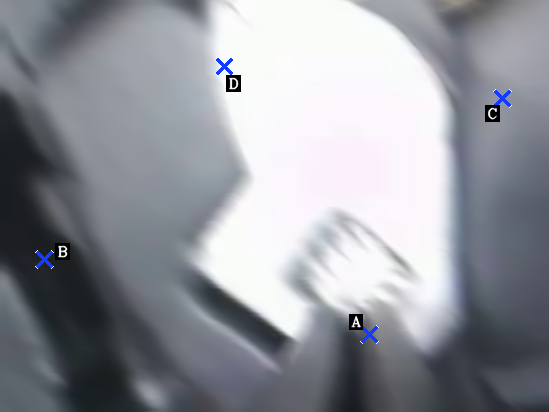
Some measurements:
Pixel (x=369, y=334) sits 10.7cm from the camera.
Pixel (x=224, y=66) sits 14.8cm from the camera.
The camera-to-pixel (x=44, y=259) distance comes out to 18.0cm.
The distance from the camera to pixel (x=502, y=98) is 12.6cm.
